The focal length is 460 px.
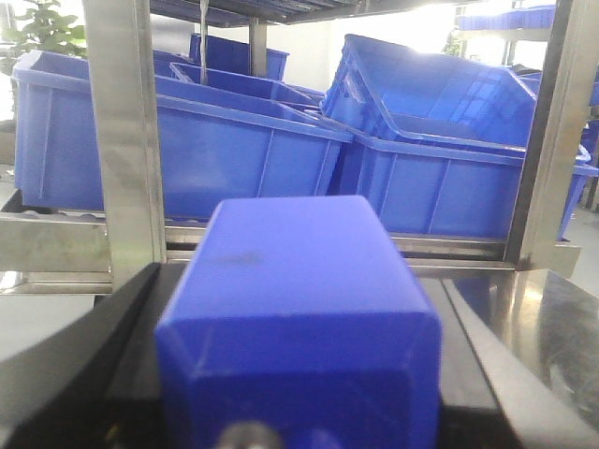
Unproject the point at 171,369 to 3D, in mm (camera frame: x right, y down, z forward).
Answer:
(-17, 24, 68)

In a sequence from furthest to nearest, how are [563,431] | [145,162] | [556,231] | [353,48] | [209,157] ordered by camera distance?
[353,48], [556,231], [209,157], [145,162], [563,431]

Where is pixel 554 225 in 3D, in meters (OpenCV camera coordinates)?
(0.435, 0.037, 0.766)

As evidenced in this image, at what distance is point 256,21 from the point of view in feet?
4.593

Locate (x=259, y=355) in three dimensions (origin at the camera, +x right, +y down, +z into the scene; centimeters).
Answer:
(-0.4, 2.2, 6.7)

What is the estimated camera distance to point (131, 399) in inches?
2.84

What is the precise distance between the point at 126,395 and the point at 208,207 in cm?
62.3

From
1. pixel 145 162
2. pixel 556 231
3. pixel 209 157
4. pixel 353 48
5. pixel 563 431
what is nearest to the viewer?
pixel 563 431

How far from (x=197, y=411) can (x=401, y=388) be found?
0.029m

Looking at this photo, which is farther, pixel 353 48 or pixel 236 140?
pixel 353 48

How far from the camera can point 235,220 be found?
0.106m

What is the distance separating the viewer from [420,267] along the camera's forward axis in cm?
71.0

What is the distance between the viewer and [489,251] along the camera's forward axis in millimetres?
793

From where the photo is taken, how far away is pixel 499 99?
1.058 metres

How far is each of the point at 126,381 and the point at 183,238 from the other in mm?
560

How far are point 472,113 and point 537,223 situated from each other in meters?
0.413

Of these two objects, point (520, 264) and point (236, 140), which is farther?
point (520, 264)

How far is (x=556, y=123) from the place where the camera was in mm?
699

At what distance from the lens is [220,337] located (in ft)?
0.222

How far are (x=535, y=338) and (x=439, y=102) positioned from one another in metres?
0.627

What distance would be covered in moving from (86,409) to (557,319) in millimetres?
688

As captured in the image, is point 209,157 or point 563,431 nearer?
point 563,431

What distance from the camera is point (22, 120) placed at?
0.563 m
